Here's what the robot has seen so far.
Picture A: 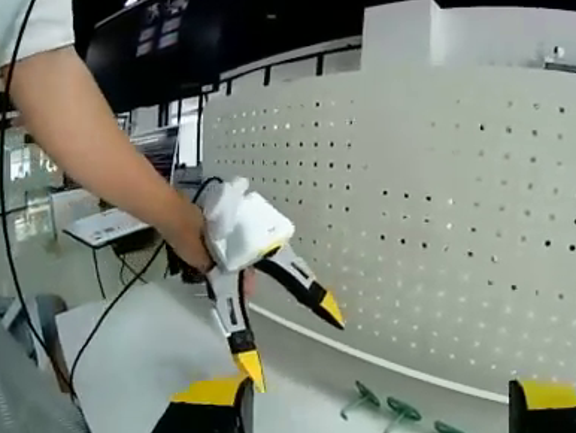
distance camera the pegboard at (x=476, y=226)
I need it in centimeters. 27.0
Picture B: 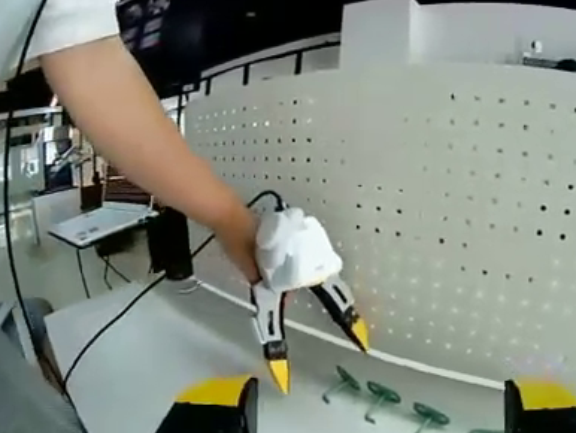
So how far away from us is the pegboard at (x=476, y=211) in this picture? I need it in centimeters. 27.7
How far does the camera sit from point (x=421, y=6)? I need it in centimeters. 238.7
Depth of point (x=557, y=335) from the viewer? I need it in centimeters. 22.9
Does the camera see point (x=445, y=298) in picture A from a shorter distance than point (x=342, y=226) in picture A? yes
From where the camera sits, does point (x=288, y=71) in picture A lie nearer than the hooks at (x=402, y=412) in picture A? no
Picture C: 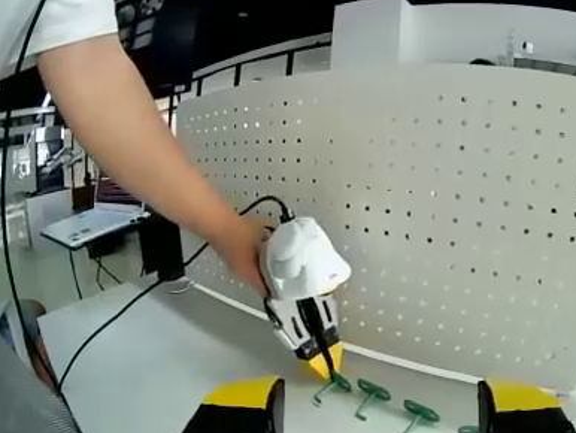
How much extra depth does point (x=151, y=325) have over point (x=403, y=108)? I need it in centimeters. 18.0
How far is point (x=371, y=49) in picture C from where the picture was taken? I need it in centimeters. 254.7
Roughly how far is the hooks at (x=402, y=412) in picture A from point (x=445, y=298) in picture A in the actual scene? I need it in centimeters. 14.0
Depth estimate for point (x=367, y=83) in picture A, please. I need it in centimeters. 33.3
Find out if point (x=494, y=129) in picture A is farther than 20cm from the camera yes
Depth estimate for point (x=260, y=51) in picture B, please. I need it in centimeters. 429.5
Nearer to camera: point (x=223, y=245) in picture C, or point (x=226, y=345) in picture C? point (x=223, y=245) in picture C
